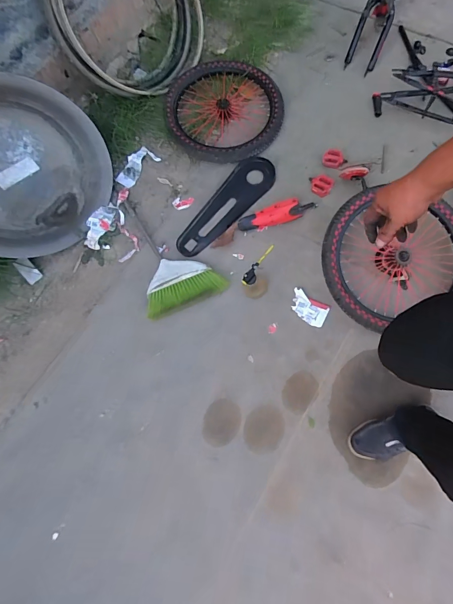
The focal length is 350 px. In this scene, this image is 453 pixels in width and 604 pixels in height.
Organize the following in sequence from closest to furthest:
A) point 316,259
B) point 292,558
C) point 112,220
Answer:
1. point 292,558
2. point 316,259
3. point 112,220

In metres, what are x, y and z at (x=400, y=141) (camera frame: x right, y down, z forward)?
(0.685, -0.636, 1.223)

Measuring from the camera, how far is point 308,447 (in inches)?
42.84

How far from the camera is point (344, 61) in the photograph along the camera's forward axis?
137.6 cm

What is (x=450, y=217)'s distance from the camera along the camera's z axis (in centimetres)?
102.0

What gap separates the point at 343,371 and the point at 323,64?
132.5cm

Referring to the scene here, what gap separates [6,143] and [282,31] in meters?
1.245

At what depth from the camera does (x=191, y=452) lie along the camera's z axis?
3.713 ft

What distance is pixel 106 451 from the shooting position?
116.4 cm

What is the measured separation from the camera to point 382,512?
101.6 cm

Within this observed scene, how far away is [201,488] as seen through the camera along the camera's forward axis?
1.100 m

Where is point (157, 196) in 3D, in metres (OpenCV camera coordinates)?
(-0.268, -0.436, 1.390)

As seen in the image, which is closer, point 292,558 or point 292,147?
point 292,558

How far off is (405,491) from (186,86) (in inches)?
64.60

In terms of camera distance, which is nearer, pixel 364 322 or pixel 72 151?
pixel 364 322

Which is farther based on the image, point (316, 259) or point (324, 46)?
point (324, 46)

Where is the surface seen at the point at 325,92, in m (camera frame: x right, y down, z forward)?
(0.431, -0.911, 1.358)

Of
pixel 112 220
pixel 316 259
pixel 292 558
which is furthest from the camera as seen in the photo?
pixel 112 220

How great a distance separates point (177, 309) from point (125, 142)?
76.4cm

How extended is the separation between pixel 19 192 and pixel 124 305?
1.923ft

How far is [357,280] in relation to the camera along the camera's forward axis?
1.088 metres

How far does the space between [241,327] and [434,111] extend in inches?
43.42

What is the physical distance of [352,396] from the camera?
1.080m
